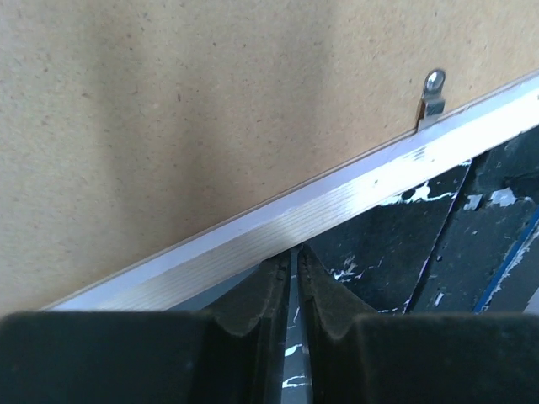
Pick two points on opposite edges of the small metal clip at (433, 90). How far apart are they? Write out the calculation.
Physical span ≈ 1.9 cm
Edge pixels: (429, 123), (437, 69)
Span in pixels = √((437 - 429)² + (123 - 69)²) = 55 px
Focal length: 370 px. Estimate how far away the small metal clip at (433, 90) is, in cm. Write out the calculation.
Distance from the camera = focal length · physical span / span in pixels = 370 · 1.9 / 55 = 12.8 cm
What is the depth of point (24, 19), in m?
0.073
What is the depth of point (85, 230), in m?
0.107
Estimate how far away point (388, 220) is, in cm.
16.3
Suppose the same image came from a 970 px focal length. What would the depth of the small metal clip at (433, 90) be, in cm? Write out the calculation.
Distance from the camera = focal length · physical span / span in pixels = 970 · 1.9 / 55 = 33.5 cm
